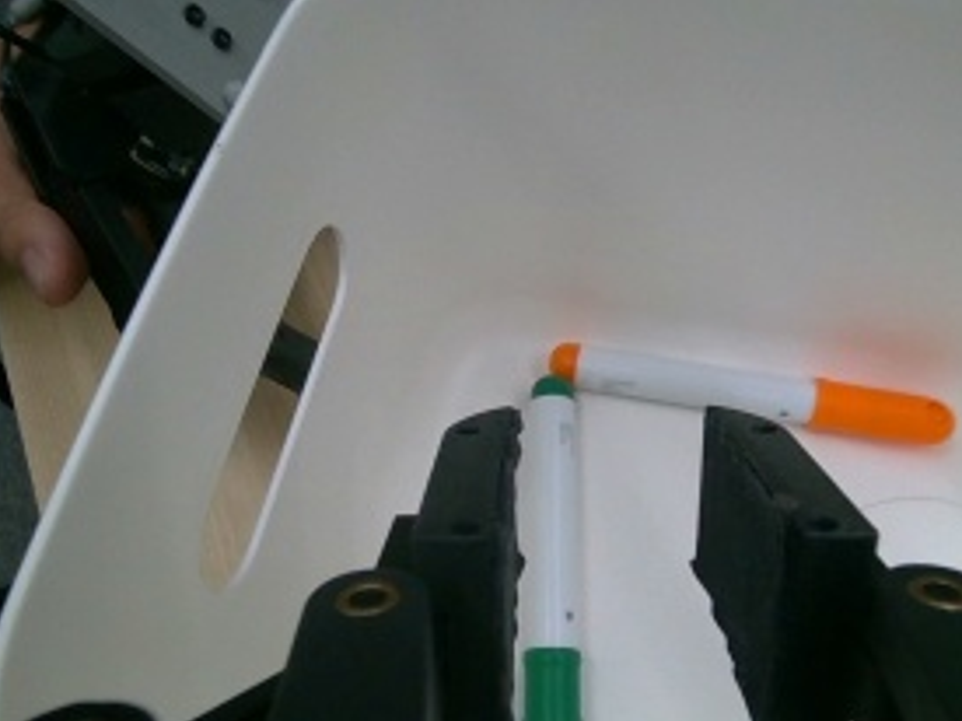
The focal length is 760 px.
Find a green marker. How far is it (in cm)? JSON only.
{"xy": [550, 460], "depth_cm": 26.1}
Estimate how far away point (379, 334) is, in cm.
21.9
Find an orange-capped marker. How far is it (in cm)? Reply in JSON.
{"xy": [834, 407], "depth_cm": 25.9}
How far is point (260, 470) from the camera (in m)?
0.264
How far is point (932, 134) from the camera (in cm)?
18.4
